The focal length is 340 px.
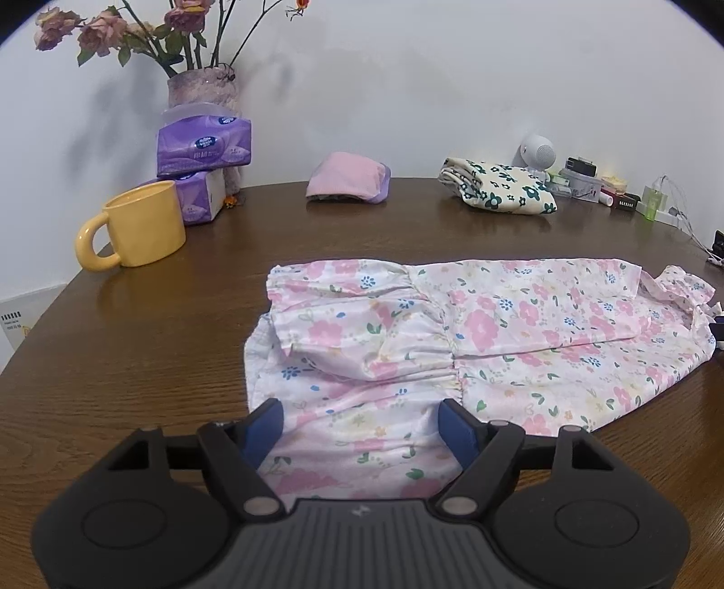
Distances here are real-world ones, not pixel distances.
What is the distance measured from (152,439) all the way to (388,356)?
0.118m

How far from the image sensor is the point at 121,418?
6.16 inches

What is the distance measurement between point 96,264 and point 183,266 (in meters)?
0.113

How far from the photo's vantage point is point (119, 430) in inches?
5.89

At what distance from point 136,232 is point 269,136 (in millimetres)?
386

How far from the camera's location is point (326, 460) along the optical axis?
0.130 m

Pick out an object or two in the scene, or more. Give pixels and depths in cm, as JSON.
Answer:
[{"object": "yellow mug", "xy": [142, 224], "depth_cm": 29.8}, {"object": "vase", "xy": [202, 89], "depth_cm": 39.0}]

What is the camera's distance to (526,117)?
59.9cm

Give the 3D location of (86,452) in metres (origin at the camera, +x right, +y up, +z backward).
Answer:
(-0.157, -0.073, -0.133)

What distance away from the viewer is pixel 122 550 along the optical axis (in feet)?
0.121

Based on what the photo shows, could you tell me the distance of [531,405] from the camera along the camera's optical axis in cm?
15.4

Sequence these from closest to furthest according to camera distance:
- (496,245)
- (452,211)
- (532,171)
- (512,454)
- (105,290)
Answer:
(512,454), (105,290), (496,245), (452,211), (532,171)

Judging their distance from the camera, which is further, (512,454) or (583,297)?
(583,297)

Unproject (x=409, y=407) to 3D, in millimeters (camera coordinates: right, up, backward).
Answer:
(21, -37, -145)

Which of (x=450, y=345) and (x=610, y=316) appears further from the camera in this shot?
(x=610, y=316)

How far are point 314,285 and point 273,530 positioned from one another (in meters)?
0.168

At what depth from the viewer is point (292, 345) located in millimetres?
148

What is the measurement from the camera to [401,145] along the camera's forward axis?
61.7cm
